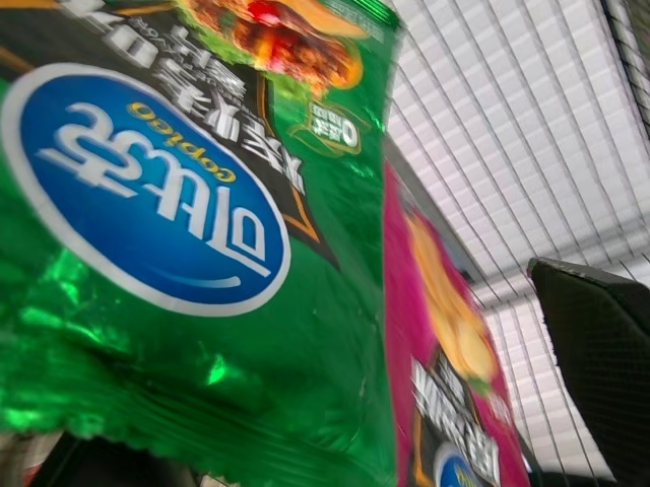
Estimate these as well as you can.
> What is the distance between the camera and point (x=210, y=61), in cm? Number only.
10.1
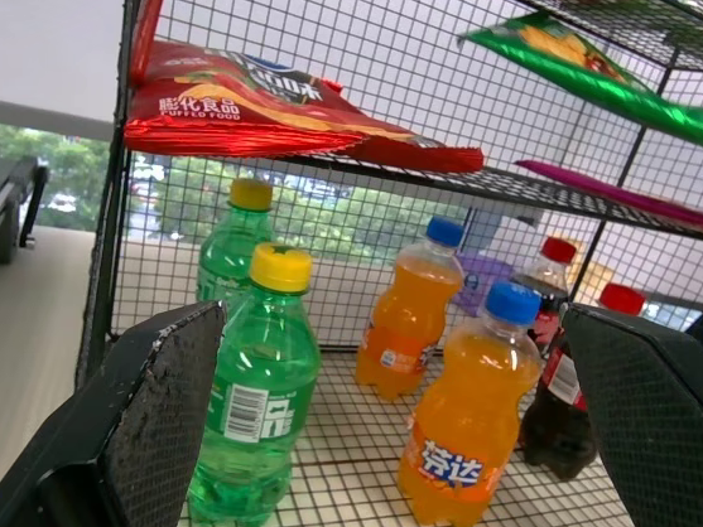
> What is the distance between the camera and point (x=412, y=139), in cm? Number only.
22.4
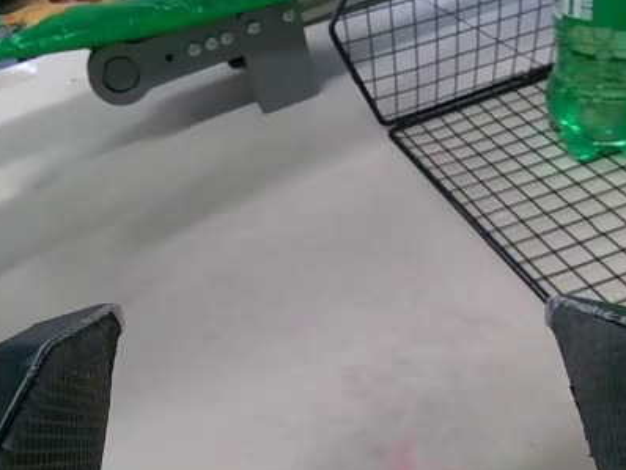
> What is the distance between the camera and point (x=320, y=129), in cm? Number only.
39.3
